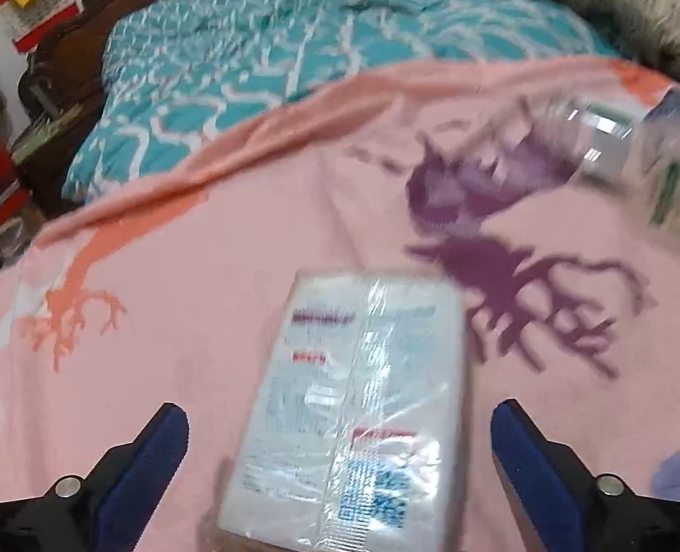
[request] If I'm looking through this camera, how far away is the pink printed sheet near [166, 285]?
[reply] 0.216 metres
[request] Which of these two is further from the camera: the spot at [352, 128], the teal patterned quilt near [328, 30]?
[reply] The teal patterned quilt near [328, 30]
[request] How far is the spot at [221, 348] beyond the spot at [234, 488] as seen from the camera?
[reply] 0.078 metres
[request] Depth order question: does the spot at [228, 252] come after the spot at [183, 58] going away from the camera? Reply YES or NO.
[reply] NO
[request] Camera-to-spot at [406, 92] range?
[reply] 0.324 metres
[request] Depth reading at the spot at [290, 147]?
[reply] 0.310 metres
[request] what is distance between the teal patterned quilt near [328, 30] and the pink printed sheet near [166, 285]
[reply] 0.692 metres
